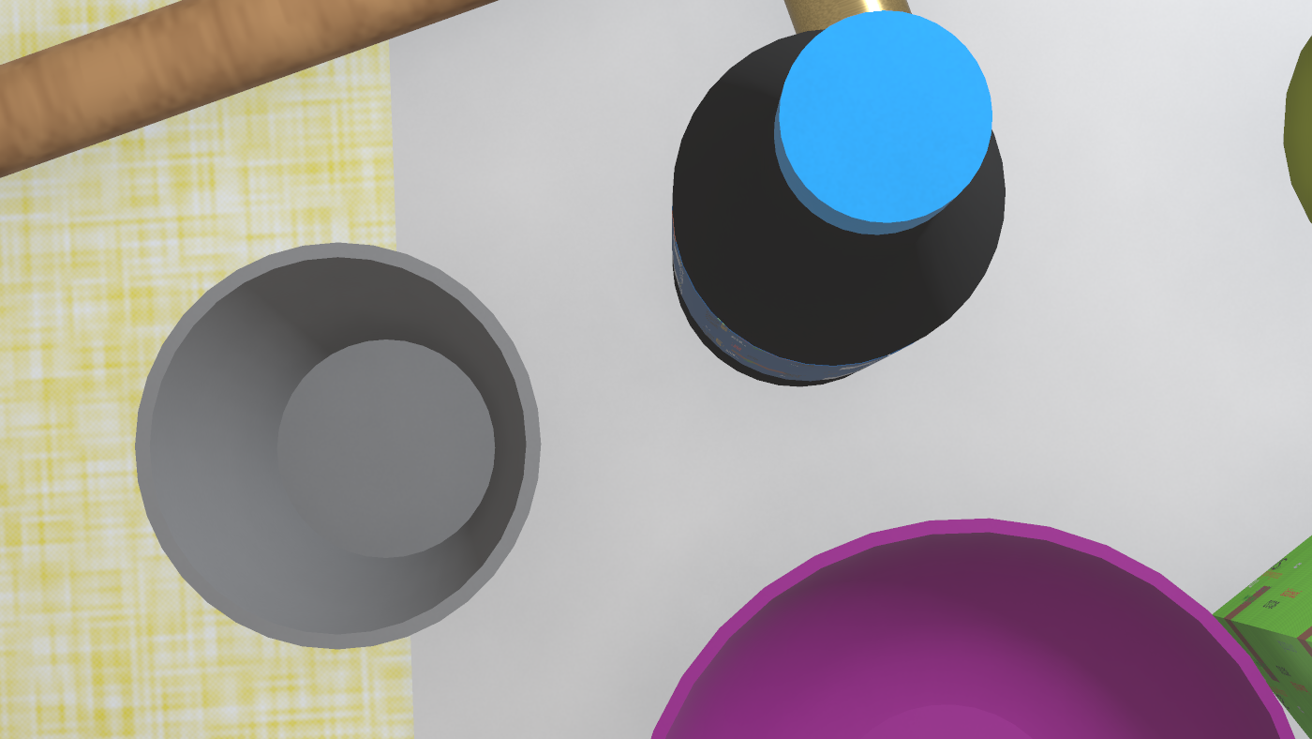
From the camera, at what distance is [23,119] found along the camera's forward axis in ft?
1.768

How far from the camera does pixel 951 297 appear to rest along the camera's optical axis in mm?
415

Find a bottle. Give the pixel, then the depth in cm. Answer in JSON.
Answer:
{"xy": [836, 198], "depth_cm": 33.0}

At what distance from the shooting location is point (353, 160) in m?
0.565

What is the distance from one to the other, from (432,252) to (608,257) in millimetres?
42

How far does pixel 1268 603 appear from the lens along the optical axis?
1.724ft

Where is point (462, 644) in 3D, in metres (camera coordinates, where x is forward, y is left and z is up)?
(0.558, 0.046, -0.065)

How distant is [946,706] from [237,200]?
0.207 m

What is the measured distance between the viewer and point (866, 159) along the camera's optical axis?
330 millimetres

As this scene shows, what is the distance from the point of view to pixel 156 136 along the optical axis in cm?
56.5

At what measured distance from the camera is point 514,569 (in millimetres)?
559

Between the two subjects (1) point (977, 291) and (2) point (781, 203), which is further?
(1) point (977, 291)

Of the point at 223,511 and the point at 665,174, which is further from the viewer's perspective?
the point at 665,174

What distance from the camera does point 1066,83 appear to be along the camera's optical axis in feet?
1.846

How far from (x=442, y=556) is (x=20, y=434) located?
111mm

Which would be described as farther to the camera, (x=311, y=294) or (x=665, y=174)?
(x=665, y=174)

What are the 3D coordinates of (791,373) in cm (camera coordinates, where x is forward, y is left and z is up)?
(49.1, -2.8, -0.1)

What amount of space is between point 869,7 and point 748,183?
16.0cm
